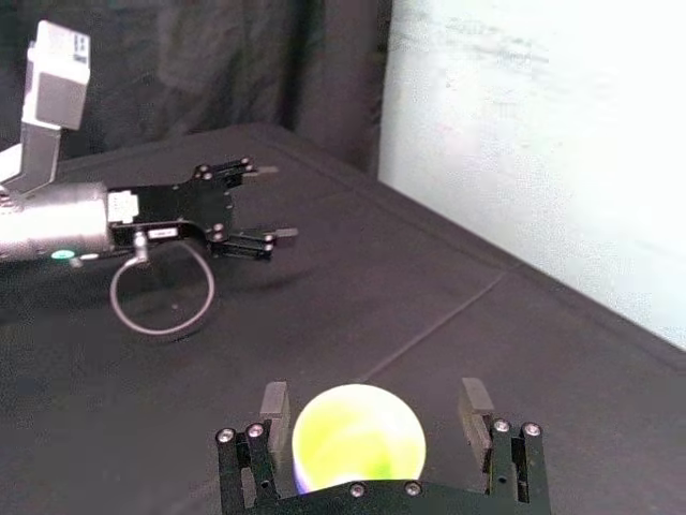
Q1. Quick one: point (20, 158) or point (331, 381), which is farther out from the camera?
A1. Point (331, 381) is the farther one.

Q2. What's the depth to point (555, 263)?
A2. Estimated at 0.764 metres.

Q3. Point (523, 96) and point (625, 127): which one is nearer to the camera?
A3. That's point (625, 127).

Q4. Can you tell how far point (274, 157) is from the camera?
A4. Point (274, 157) sits about 0.706 metres away.

Q5. Give the depth of point (556, 83) relative to the camera.
A5. Around 0.652 metres.

